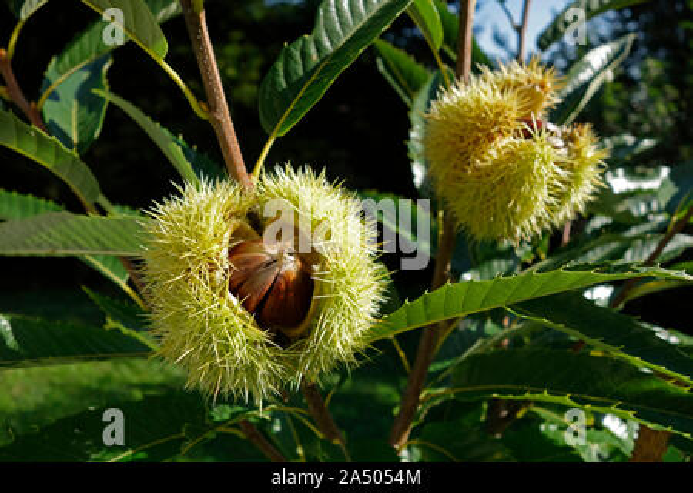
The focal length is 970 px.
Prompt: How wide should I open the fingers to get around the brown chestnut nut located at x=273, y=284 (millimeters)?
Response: The breadth of the brown chestnut nut located at x=273, y=284 is about 25 millimetres.

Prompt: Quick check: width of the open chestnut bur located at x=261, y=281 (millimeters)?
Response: Edge to edge, the open chestnut bur located at x=261, y=281 spans 72 millimetres.

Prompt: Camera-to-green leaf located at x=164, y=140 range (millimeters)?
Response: The green leaf located at x=164, y=140 lies at roughly 351 millimetres from the camera.

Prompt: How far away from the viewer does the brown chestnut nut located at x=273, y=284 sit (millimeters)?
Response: Along the camera's viewing axis, the brown chestnut nut located at x=273, y=284 is 308 millimetres out.

